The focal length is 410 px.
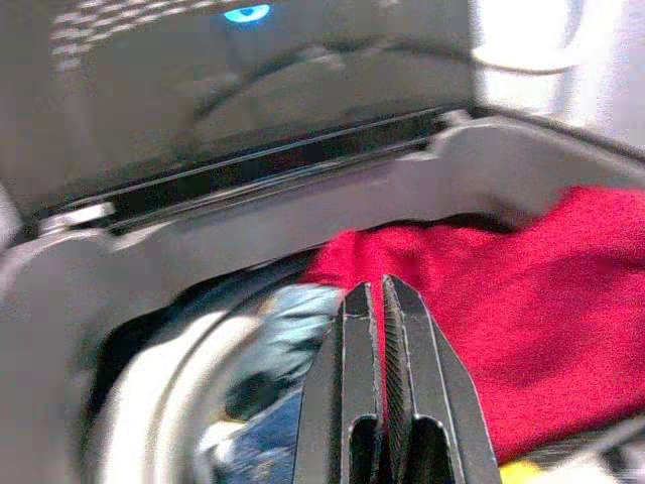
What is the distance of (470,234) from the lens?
0.378 m

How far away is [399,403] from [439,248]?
0.885 ft

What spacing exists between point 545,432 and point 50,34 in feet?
1.220

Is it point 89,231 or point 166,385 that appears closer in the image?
point 89,231

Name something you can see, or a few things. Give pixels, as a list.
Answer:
- red garment [524,303]

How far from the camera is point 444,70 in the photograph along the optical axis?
396mm

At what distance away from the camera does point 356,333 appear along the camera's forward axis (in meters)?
0.083

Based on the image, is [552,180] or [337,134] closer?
[552,180]

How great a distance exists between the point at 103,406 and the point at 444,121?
38.5 cm

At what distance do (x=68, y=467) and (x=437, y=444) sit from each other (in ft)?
0.890

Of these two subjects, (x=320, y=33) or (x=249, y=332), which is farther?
(x=249, y=332)

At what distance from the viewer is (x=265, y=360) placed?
10.84 inches

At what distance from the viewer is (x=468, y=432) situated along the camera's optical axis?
0.210ft

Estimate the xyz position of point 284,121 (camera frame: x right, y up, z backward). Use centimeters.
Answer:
(-3.7, 10.9, -38.4)

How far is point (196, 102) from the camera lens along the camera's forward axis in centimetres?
35.0

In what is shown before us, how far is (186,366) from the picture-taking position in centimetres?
38.3

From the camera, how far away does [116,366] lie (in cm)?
34.6

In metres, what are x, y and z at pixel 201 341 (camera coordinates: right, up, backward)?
(-0.121, -0.101, -0.405)
